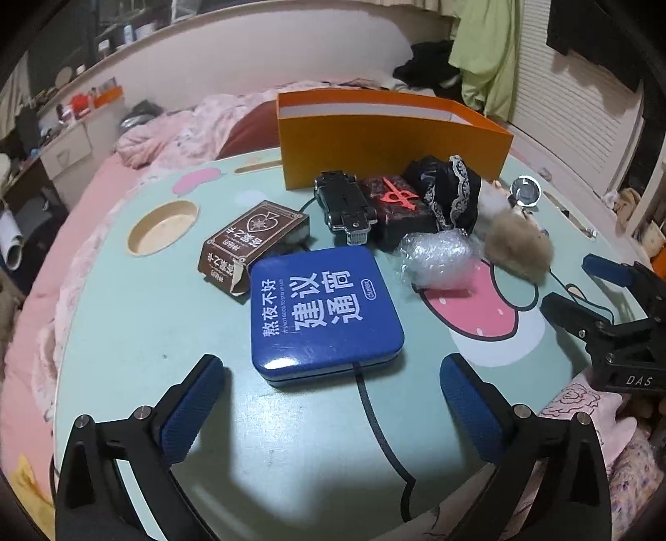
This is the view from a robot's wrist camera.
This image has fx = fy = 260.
As far as I can tell, the blue tin seen at (x=325, y=308) is 11.0 centimeters from the camera.
Between the blue tin seen at (x=325, y=308) and the tabletop seen at (x=125, y=333), the distance is 12.9 centimeters.
In camera coordinates, the tabletop seen at (x=125, y=333) has a depth of 12.1 centimeters.
Of the spot at pixel (x=339, y=491) and the spot at pixel (x=336, y=152), the one sitting further away is the spot at pixel (x=336, y=152).
